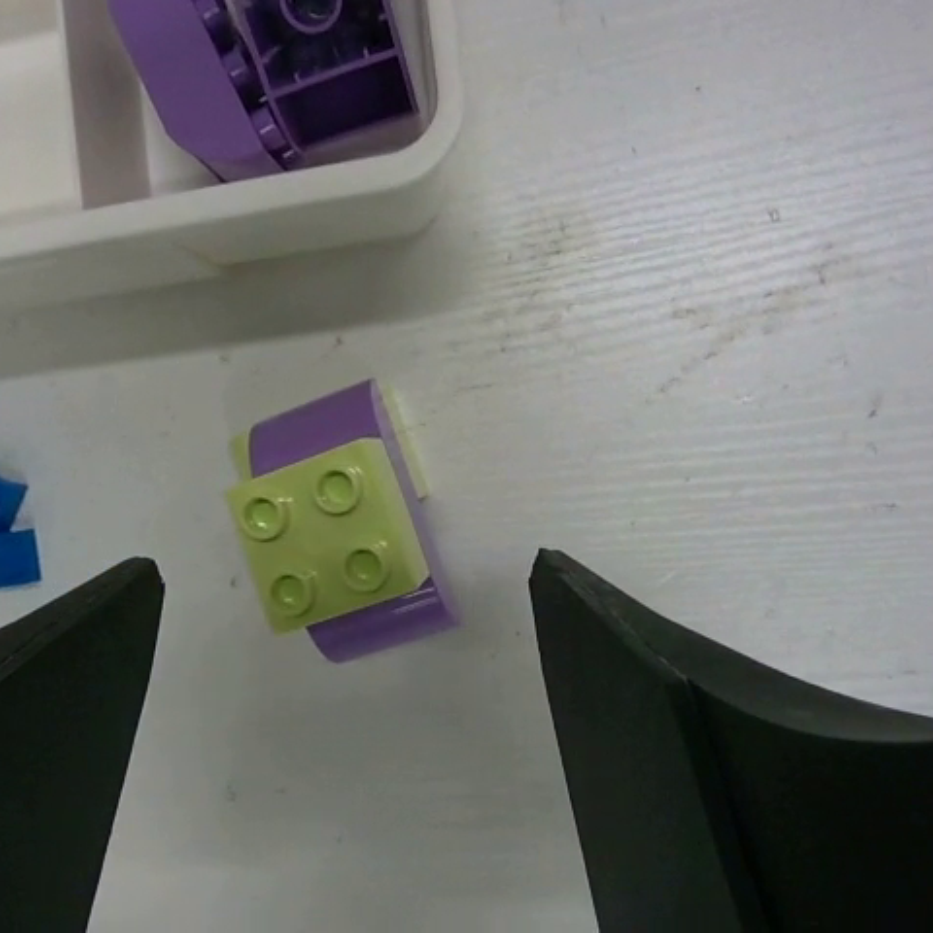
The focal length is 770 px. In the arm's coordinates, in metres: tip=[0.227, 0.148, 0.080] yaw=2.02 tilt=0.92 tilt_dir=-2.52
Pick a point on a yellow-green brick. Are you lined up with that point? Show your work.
Yellow-green brick: at (325, 529)
Where the gripper would land, going straight down: (345, 570)
Error right in the image ≈ -0.004 m
Error up in the image ≈ 0.008 m
Image right, in the arm's axes = (cos(yaw), sin(yaw)) = (cos(2.02), sin(2.02)) = (-0.434, 0.901)
Image up, in the arm's axes = (-sin(yaw), cos(yaw)) = (-0.901, -0.434)
Move = error right × image right + error up × image up = -0.004 × (-0.434, 0.901) + 0.008 × (-0.901, -0.434) = (-0.005, -0.007) m
Goal = tip + move = (0.227, 0.148) + (-0.005, -0.007) = (0.222, 0.141) m
Length of the move = √((-0.005)² + (-0.007)²) = 0.009 m
Lined up (within 0.02 m)? 0.009 < 0.02, so yes
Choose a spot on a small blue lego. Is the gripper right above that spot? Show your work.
Small blue lego: at (10, 552)
Where the gripper would land, going straight down: (345, 570)
Error right in the image ≈ -0.115 m
Error up in the image ≈ -0.002 m
Image right, in the arm's axes = (cos(yaw), sin(yaw)) = (cos(2.02), sin(2.02)) = (-0.434, 0.901)
Image up, in the arm's axes = (-sin(yaw), cos(yaw)) = (-0.901, -0.434)
Move = error right × image right + error up × image up = -0.115 × (-0.434, 0.901) + (-0.002) × (-0.901, -0.434) = (0.052, -0.103) m
Goal = tip + move = (0.227, 0.148) + (0.052, -0.103) = (0.279, 0.045) m
Length of the move = √(0.052² + (-0.103)²) = 0.115 m
Lined up (within 0.02 m)? 0.115 ≥ 0.02, so no
